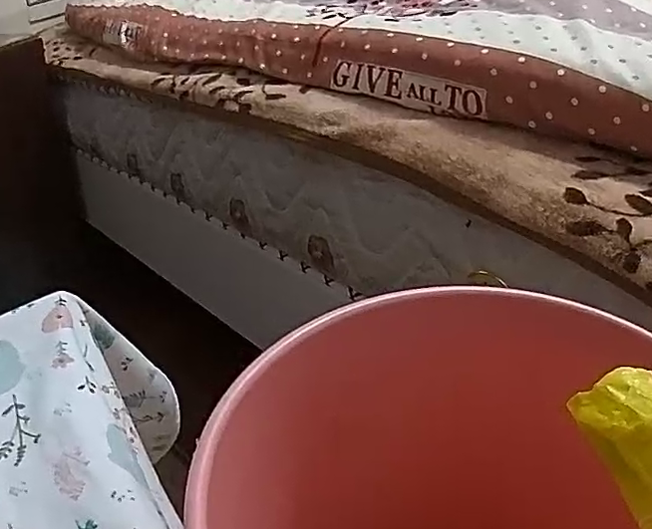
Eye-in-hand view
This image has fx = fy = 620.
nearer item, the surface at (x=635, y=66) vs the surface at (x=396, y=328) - the surface at (x=396, y=328)
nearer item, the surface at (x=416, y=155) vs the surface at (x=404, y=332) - the surface at (x=404, y=332)
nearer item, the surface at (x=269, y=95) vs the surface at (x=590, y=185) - the surface at (x=590, y=185)
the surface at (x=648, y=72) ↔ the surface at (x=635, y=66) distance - 13 millimeters
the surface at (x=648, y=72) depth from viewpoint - 452 millimeters
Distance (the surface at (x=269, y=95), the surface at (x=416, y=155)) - 227 millimeters
